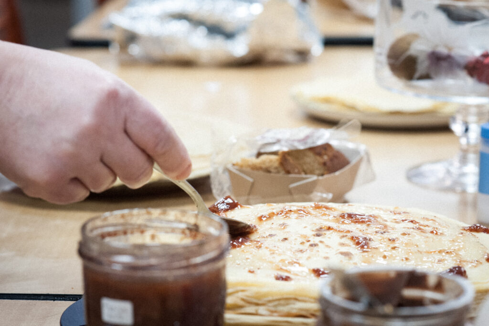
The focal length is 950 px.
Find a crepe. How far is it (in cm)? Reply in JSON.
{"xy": [362, 96], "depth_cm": 141.0}
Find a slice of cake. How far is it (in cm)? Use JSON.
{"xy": [298, 161], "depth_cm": 100.3}
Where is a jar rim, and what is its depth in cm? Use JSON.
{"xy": [404, 310], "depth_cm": 60.4}
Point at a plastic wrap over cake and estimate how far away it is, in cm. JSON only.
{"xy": [284, 180], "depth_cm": 97.4}
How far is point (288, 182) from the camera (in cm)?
97.4
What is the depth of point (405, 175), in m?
1.134
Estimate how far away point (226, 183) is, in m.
1.007
